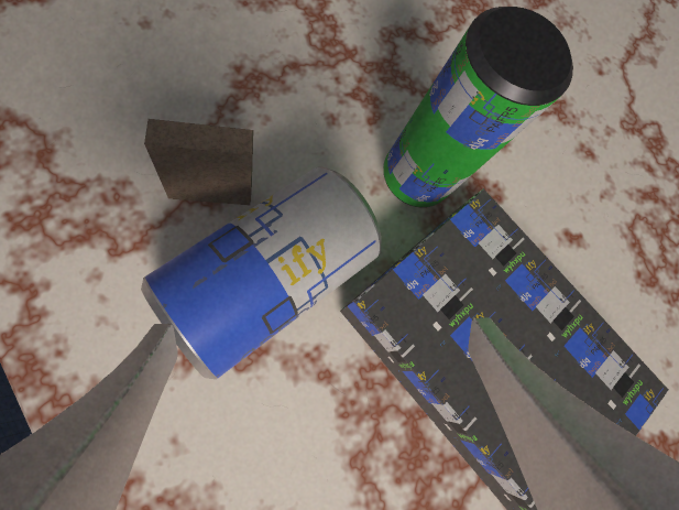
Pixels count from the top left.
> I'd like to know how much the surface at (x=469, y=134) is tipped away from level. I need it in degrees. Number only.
90
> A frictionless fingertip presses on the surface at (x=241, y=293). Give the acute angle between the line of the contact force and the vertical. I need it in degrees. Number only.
14
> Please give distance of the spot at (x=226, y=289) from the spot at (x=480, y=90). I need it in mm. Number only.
149
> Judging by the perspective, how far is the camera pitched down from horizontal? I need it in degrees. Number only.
71
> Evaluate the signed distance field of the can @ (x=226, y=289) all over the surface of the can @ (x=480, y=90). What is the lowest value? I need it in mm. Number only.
47
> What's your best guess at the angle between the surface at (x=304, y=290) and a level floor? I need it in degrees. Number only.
49
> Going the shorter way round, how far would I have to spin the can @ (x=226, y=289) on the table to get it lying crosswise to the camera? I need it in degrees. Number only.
39
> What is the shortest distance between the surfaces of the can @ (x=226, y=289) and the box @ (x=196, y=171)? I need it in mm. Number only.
14
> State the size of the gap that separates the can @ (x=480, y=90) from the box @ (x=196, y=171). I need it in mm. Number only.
93
